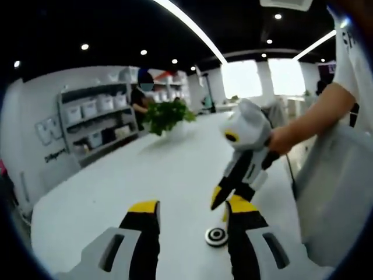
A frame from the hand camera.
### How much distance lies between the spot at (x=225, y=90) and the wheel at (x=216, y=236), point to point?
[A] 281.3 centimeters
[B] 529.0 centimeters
[B] 529.0 centimeters

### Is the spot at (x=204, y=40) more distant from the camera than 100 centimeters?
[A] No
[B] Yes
[B] Yes

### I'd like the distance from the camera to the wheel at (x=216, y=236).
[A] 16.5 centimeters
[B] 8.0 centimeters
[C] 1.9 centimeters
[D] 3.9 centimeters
[A] 16.5 centimeters

